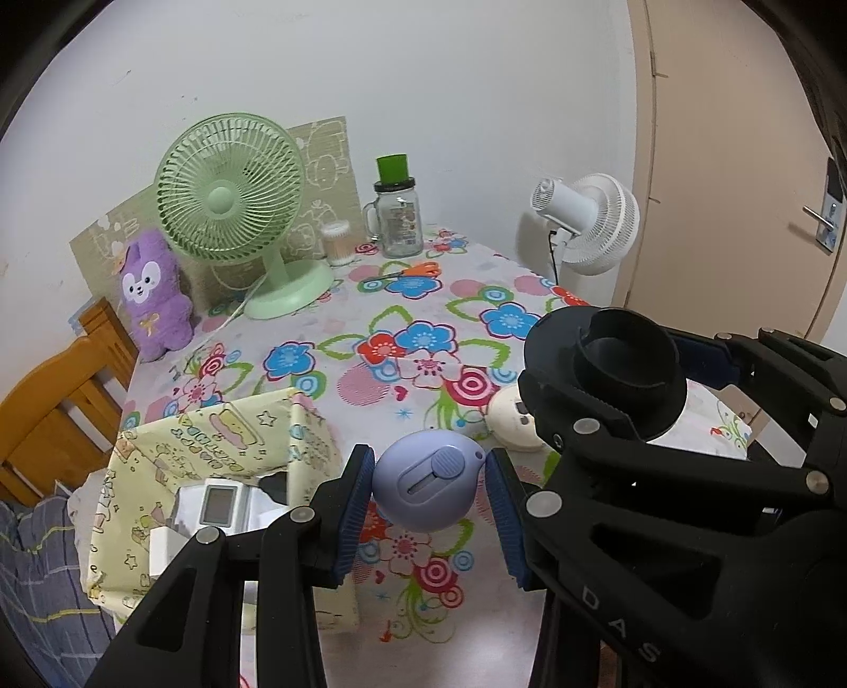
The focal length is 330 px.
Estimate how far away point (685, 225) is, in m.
0.797
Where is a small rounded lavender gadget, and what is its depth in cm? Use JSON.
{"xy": [424, 476], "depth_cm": 11.3}
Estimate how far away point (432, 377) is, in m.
0.341
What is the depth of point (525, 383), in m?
0.116
